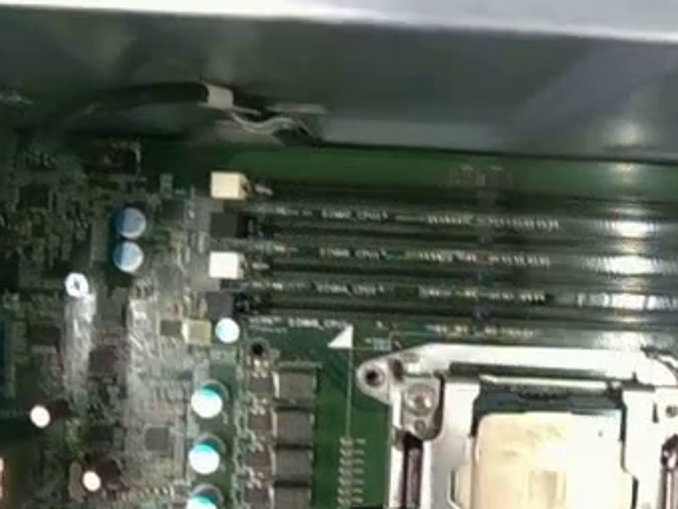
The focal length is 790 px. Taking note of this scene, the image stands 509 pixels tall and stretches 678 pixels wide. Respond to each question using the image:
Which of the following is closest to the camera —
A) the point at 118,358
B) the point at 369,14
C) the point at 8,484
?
the point at 369,14

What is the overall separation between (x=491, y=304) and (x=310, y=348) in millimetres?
52

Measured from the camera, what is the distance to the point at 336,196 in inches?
8.55

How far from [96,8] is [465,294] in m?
0.163

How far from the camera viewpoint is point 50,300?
0.711 feet

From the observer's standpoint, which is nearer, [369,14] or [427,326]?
[369,14]

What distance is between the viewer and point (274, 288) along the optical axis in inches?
8.52

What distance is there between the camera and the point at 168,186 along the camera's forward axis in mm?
218

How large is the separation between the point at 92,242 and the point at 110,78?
7.3 centimetres

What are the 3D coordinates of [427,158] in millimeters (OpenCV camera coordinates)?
(25, -27, 219)

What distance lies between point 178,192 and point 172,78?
0.062m

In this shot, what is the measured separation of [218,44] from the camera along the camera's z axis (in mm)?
137

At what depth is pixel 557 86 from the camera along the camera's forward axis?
0.486ft

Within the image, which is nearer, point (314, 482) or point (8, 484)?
point (8, 484)

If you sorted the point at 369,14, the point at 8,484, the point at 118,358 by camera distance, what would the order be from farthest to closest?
the point at 118,358 → the point at 8,484 → the point at 369,14

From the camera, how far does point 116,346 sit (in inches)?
8.56

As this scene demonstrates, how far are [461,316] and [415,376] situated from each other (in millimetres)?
21

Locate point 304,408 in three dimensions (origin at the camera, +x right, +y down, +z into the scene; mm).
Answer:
(-9, 42, 216)

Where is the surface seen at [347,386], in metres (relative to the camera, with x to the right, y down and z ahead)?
(0.003, 0.036, 0.219)

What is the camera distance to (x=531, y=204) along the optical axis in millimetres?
220

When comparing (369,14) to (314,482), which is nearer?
(369,14)

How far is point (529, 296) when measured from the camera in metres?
0.220

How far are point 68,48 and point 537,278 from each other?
5.45 inches
